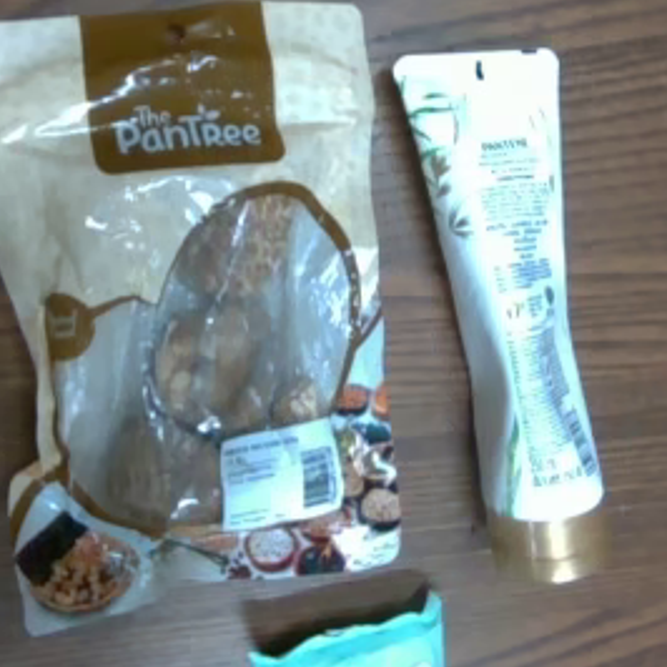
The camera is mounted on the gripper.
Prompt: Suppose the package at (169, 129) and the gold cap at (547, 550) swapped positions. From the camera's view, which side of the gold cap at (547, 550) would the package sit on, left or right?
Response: right

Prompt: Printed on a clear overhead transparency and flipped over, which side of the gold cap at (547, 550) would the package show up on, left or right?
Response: right

